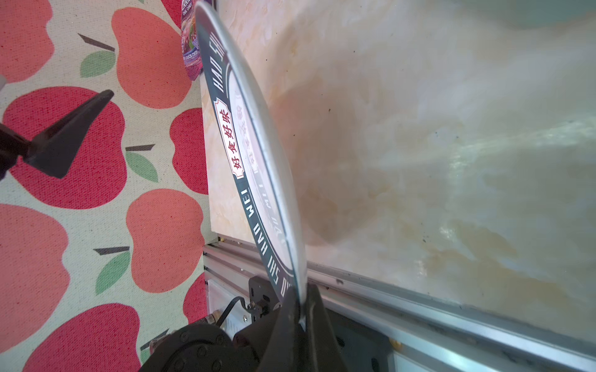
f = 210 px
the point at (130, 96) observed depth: 39.2 centimeters
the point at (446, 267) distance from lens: 12.5 centimeters
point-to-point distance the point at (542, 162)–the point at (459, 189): 3.4 centimeters
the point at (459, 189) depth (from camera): 11.9 centimeters
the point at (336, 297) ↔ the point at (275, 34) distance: 26.4 centimeters
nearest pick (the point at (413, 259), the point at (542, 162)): the point at (542, 162)
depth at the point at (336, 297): 18.7 centimeters
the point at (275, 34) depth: 23.3 centimeters
